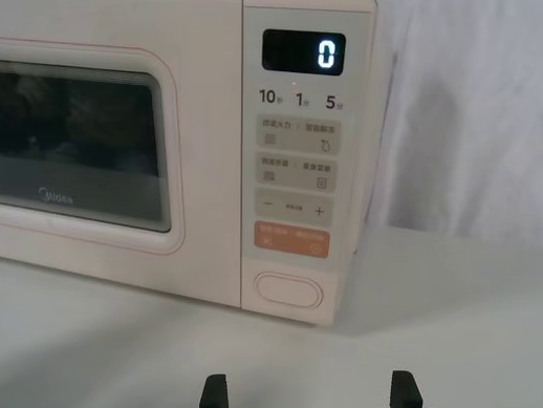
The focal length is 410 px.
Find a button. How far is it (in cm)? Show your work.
Position in the image: (288, 291)
Edges: (254, 283), (321, 296)
Apparent size = sqrt((321 - 254)^2 + (296 - 283)^2) = 68 px
Physical size ≈ 5.7 cm
Depth = focal length * physical size / apparent size = 410 * 5.7 / 68 = 34.4 cm
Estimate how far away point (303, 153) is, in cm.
28.4
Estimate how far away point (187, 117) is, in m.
0.29
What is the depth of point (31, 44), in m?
0.30
